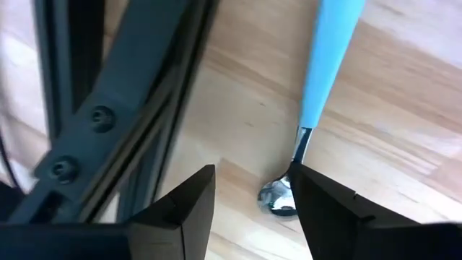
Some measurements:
Query: quick check: the light blue handle left or right of the tool tip
Format: JSON
Result: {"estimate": "right"}
Query: From the tips of the fingers, how far forward along the approach axis is the metal bowl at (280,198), in cm? Format: JSON
Result: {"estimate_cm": 1.0}
Query: Horizontal and vertical move so the jaws point at the black frame rail, in cm? Format: JSON Use signs: + is right and up.
Result: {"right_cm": -4.4, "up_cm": 3.1}
Query: Calculate the end-effector-frame translation, excluding approach, that aligns the gripper with the metal bowl. Report lengths in cm. Format: JSON Positive means right and up.
Result: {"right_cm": 1.6, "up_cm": -2.2}
Query: Relative to the claw's center line in the wrist camera, how far up or down is the light blue handle, in cm? Format: JSON Positive means up.
Result: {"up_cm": 5.4}
